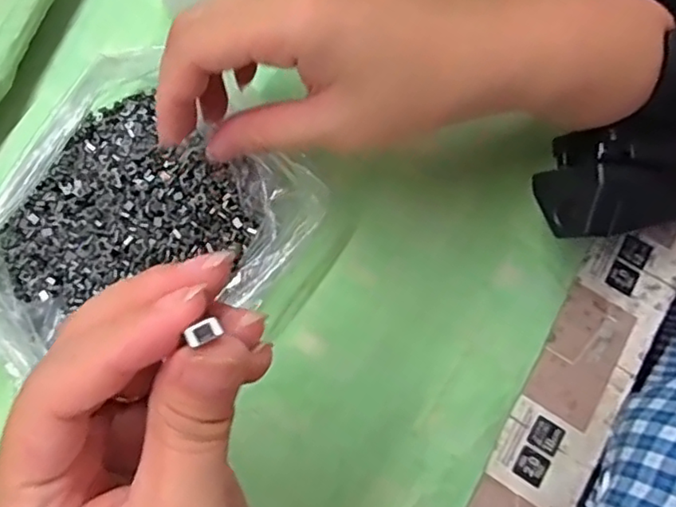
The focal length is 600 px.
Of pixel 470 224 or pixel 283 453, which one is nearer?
pixel 283 453

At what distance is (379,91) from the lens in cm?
20.5

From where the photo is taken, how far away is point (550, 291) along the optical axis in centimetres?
29.8

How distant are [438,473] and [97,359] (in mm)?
186

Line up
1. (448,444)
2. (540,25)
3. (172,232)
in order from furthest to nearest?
(448,444), (172,232), (540,25)

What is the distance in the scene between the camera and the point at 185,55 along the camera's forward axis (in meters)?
0.192

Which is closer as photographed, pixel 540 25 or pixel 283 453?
pixel 540 25

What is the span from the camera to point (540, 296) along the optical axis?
0.297 metres

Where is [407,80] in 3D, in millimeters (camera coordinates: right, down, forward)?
(22, -59, 205)

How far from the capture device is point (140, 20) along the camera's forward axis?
11.37 inches

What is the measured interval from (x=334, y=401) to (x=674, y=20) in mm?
199

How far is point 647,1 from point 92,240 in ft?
0.781

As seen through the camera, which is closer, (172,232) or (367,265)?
(172,232)

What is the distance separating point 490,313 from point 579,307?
0.042 m

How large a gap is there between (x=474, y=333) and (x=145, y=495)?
178mm

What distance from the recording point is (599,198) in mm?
254

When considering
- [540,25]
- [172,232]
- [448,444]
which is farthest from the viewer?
[448,444]

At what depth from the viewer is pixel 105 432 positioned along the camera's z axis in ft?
0.538

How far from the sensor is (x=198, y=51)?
0.190 metres

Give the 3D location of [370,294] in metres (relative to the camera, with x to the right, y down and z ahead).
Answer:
(0.012, 0.017, 0.284)

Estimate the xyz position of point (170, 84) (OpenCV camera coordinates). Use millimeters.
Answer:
(-58, -59, 199)

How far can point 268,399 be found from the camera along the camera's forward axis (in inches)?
10.62

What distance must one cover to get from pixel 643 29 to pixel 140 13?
222 millimetres
